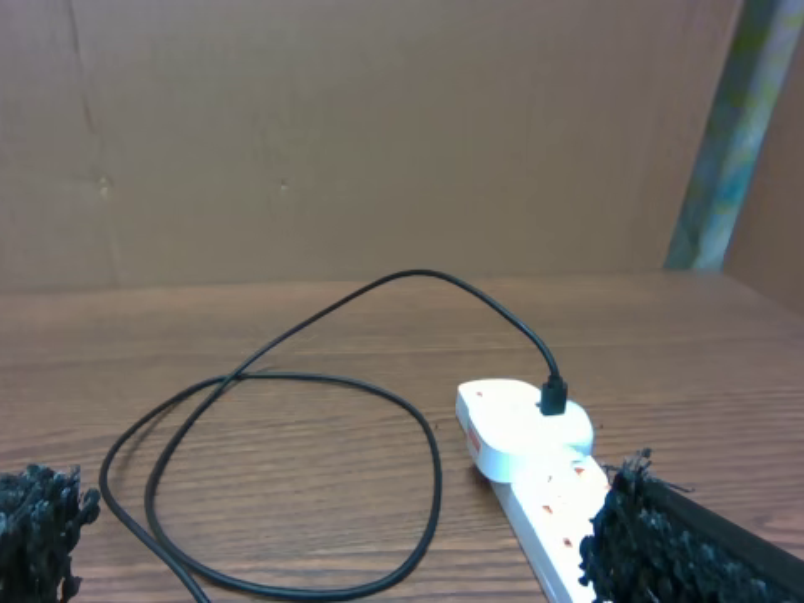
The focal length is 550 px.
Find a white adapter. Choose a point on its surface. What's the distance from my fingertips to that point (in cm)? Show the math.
Where the fingertips would meet: pixel (342, 498), depth ~ 9.5 cm
White adapter: pixel (528, 446), depth ~ 30.6 cm
Forward = object depth - fingertip depth = 30.6 - 9.5 = 21.1 cm
Right of the fingertips ~ 10.4 cm
Down from the fingertips ~ 4.8 cm
Straight-line distance = sqrt(forward**2 + right**2 + down**2) = sqrt(21.1**2 + 10.4**2 + 4.8**2) = 24.0 cm
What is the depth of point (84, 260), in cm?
60.6
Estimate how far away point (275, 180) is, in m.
0.590
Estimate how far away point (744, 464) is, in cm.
36.4
